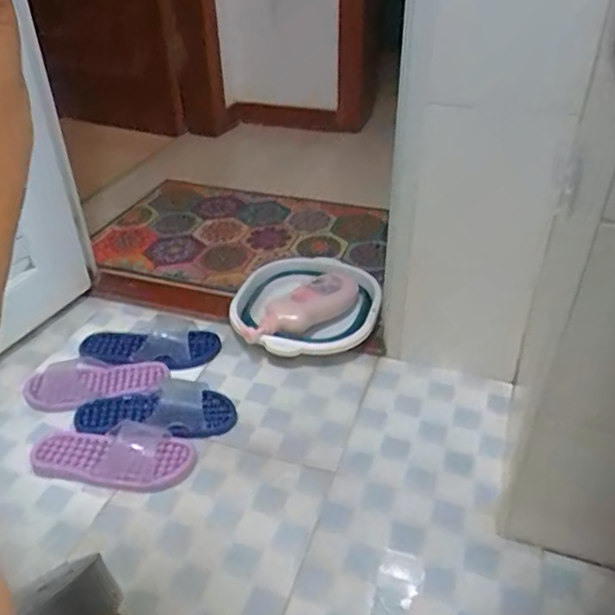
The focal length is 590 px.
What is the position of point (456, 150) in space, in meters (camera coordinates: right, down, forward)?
(0.230, -0.241, 0.909)

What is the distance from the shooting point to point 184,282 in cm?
137.3

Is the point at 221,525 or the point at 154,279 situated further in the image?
the point at 154,279

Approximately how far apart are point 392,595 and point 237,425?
1.230ft

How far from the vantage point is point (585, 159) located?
64.2cm

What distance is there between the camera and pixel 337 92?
2.245 m

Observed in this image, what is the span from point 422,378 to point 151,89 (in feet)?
5.389

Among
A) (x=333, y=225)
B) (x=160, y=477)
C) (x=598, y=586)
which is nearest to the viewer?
(x=598, y=586)

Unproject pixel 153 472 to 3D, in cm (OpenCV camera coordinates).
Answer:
(-23.4, 25.0, 89.6)

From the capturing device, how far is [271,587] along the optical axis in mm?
769

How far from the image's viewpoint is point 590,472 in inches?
33.10

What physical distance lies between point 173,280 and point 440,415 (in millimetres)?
697

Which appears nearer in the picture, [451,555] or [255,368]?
[451,555]

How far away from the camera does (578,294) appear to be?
772mm

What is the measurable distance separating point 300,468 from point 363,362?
290 mm

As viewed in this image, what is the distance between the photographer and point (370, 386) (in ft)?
3.504

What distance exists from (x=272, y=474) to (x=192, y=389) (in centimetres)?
21.0

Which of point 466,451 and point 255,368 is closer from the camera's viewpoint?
point 466,451

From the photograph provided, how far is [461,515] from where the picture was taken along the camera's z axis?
0.871m

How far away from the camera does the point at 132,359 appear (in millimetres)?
1117

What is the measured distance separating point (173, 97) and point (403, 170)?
149.9cm

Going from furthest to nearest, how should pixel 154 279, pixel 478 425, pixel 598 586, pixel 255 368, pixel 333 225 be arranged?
pixel 333 225 > pixel 154 279 > pixel 255 368 > pixel 478 425 > pixel 598 586

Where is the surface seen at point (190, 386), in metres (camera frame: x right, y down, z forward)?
(-0.201, 0.135, 1.017)
